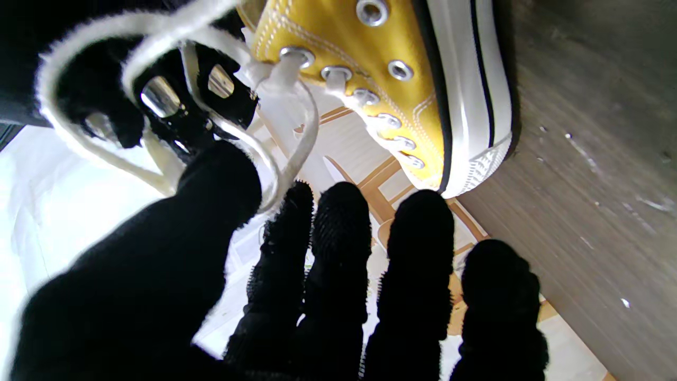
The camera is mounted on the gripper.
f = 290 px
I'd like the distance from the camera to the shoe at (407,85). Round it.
10 centimetres

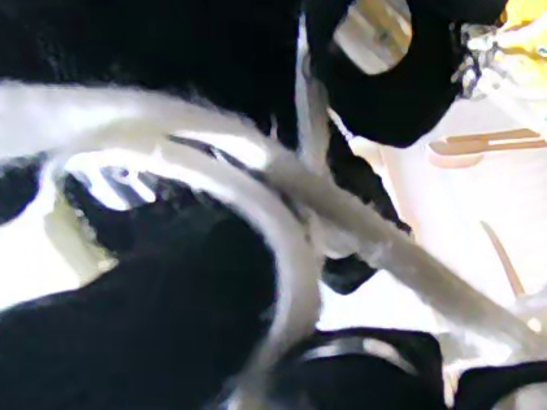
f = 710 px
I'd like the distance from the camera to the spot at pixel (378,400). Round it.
9 centimetres

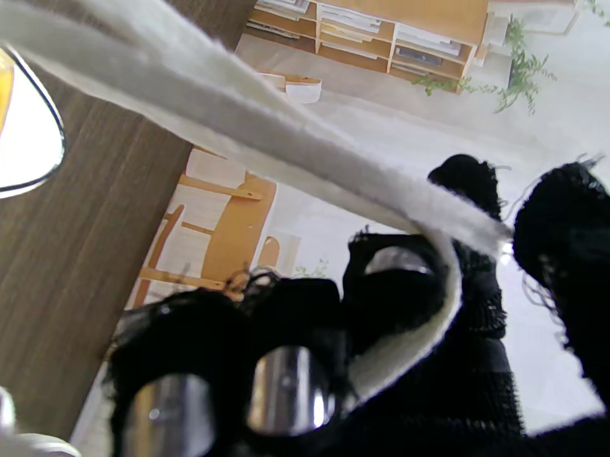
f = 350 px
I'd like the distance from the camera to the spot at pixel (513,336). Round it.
40 centimetres

